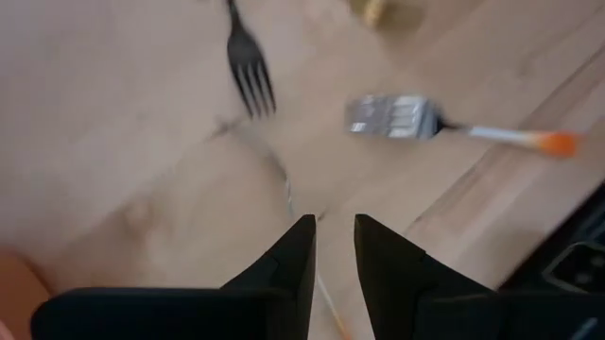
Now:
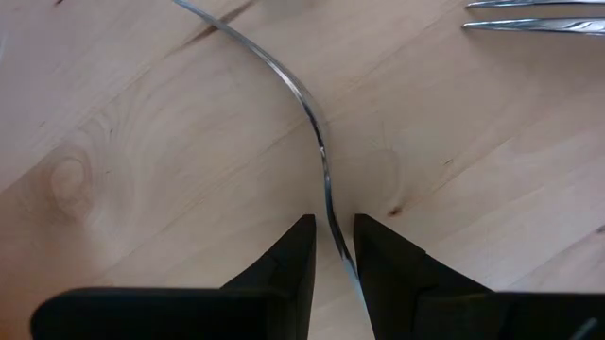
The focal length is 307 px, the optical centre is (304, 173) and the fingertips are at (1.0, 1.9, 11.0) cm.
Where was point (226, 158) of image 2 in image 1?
[232, 199]
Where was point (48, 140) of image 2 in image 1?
[128, 190]
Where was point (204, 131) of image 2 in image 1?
[220, 185]
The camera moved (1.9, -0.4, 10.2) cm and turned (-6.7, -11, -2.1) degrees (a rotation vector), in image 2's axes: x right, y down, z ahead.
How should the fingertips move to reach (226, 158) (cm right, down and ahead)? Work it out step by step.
Same point in image 1: (232, 199)
Lens distortion: small
Without the rotation = (232, 199) rotated by (6.7, 11, 2.1) degrees = (292, 161)
Shift in x = 292 − 226 = 66 px
Pixels from centre = 292 − 304 = -12 px
Depth = (focal length × move right − pixels from centre × move ahead) / shift = (307 × 1.9 − (-12) × 10.2) / 66 = (583.3 − (-122.4)) / 66 = 705.7 / 66 = 10.7 cm
Right of the camera = (x − centre x) × depth / focal length = (226 − 304) × 10.7 / 307 = -2.7 cm
Down from the camera = (y − centre y) × depth / focal length = (158 − 173) × 10.7 / 307 = -0.5 cm
From the fingertips = (right, down, depth) − fingertips = (-2.7, -0.5, 10.7) − (1.0, 1.9, 11.0) = (-3.7, -2.4, -0.3) cm
Would the fingertips close on that exact spot? no
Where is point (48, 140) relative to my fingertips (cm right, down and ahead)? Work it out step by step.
Same point in image 1: (128, 190)
Lens distortion: small
Without the rotation = (128, 190) rotated by (6.7, 11, 2.1) degrees = (199, 149)
Shift in x = 199 − 48 = 151 px
Pixels from centre = 199 − 304 = -105 px
Depth = (focal length × move right − pixels from centre × move ahead) / shift = (307 × 1.9 − (-105) × 10.2) / 151 = (583.3 − (-1071)) / 151 = 1654.3 / 151 = 11.0 cm
Right of the camera = (x − centre x) × depth / focal length = (48 − 304) × 11.0 / 307 = -9.2 cm
Down from the camera = (y − centre y) × depth / focal length = (140 − 173) × 11.0 / 307 = -1.2 cm
From the fingertips = (right, down, depth) − fingertips = (-9.2, -1.2, 11.0) − (1.0, 1.9, 11.0) = (-10.2, -3.1, 0.0) cm
Would the fingertips close on that exact spot? no
